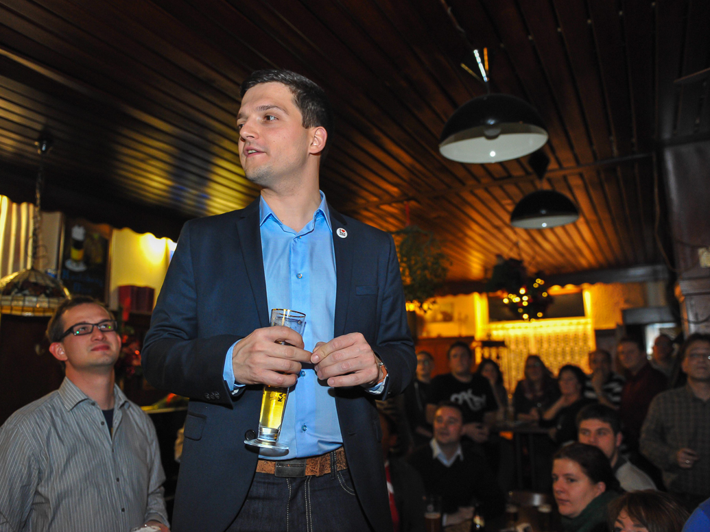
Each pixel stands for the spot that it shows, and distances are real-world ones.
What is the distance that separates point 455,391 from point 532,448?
121 centimetres

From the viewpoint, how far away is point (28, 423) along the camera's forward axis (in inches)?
80.3

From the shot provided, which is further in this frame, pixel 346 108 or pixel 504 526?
pixel 346 108

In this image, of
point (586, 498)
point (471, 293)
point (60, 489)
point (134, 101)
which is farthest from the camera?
point (471, 293)

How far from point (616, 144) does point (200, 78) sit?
138 inches

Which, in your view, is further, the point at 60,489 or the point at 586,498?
the point at 586,498

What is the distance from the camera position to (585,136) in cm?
456

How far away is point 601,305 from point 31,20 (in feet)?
33.6

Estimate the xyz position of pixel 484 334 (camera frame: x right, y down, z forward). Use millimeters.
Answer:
(2742, 1461, 11497)

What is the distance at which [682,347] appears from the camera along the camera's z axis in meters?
3.81

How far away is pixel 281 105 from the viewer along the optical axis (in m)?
1.24

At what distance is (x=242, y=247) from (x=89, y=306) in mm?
1671

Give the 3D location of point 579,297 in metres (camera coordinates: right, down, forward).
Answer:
(4.53, 0.63, 11.03)

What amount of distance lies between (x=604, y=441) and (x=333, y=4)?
9.10 feet

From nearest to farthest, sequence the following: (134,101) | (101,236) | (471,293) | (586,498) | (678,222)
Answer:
(586,498), (134,101), (678,222), (101,236), (471,293)

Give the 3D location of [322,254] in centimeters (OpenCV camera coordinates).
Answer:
(-8, -3, 124)

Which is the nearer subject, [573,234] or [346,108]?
[346,108]

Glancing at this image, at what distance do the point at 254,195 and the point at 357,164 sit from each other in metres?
1.39

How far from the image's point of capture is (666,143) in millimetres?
4615

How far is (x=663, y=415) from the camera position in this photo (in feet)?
11.6

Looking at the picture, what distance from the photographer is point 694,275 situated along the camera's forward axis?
4.40 meters

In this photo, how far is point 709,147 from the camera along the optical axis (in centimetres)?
452

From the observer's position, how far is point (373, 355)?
0.98 metres
